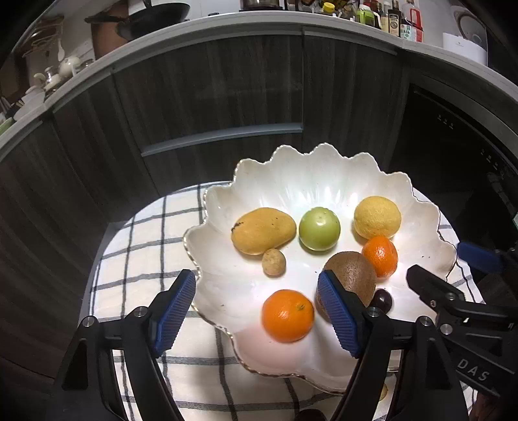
Carrying the white scalloped dish at (291, 181) to the lemon means a horizontal move to the right in the frame.
To reach the checked cloth at (145, 246), the kiwi would have to move horizontally in the image, toward the left.
In this photo, the way the checked cloth at (145, 246) must go, left or right, to reach the small tan fruit at (273, 262) is right.
Since the checked cloth at (145, 246) won't move, the mango must go to the left in the image to meet it.
Considering only the image's vertical axis, the way the white scalloped dish at (291, 181) lies from the checked cloth at (145, 246) is up.
The vertical direction in the picture that takes the small tan fruit at (273, 262) to the white scalloped dish at (291, 181) is up.
The checked cloth at (145, 246), compared to the green round fruit at (319, 228), appears on the left side in the image.
